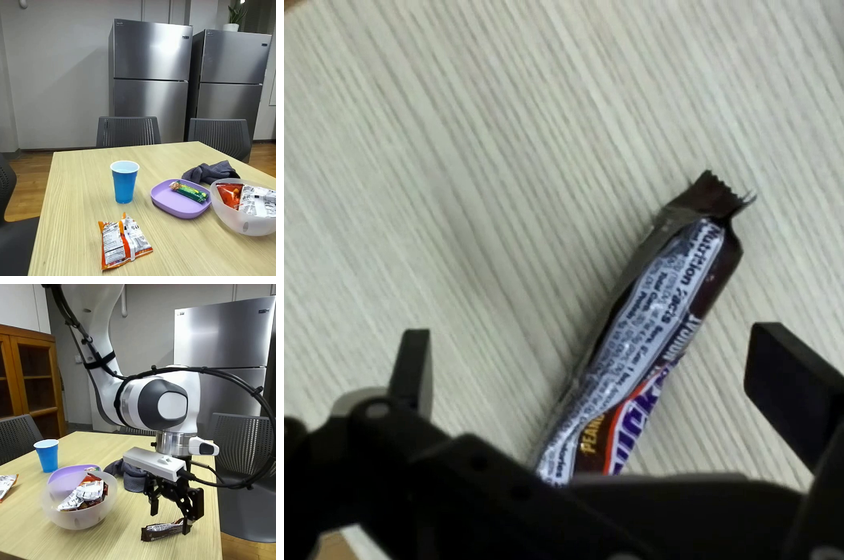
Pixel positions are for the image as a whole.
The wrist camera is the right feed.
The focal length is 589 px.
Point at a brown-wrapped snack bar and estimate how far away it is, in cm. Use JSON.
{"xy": [643, 337], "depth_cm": 18.2}
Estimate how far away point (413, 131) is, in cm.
20.1
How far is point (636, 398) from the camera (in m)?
0.19
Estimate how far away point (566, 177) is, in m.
0.20
